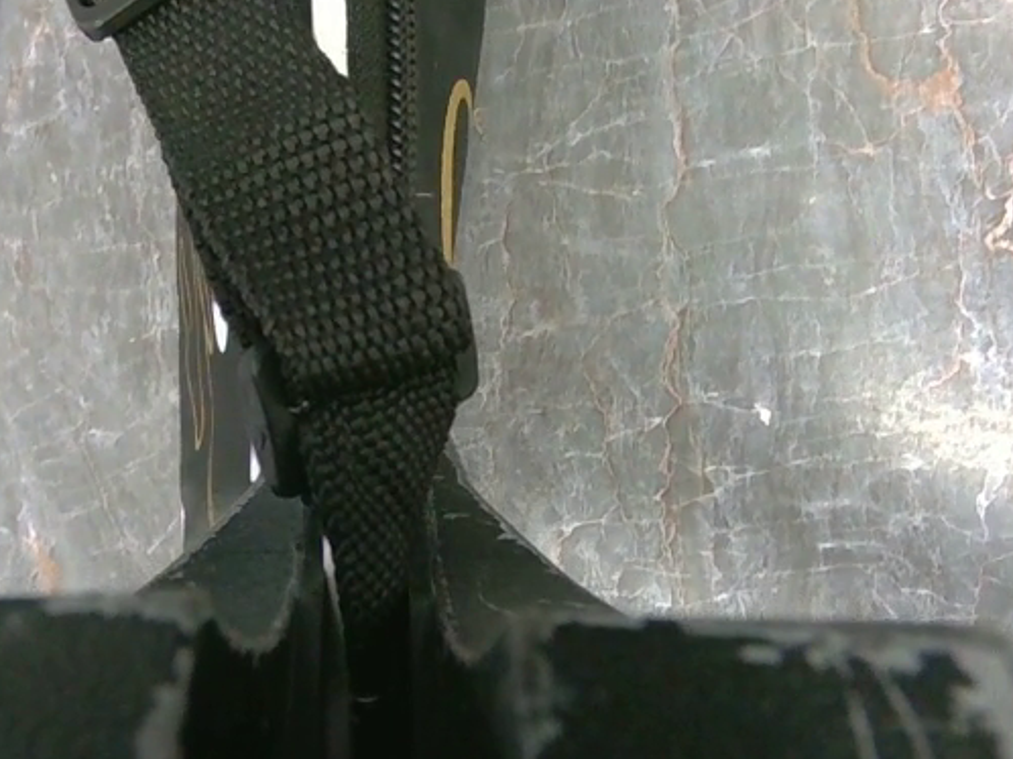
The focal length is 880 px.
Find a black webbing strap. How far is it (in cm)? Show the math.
Location: (338, 289)
Endpoints: (194, 237), (387, 151)
Apparent size = sqrt((387 - 194)**2 + (237 - 151)**2) = 211 px
Actual size ~ 2.3 cm
Depth = focal length * actual size / apparent size = 880 * 2.3 / 211 = 9.6 cm
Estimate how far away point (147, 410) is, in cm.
35.2
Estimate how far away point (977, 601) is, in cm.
26.2
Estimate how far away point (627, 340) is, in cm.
28.5
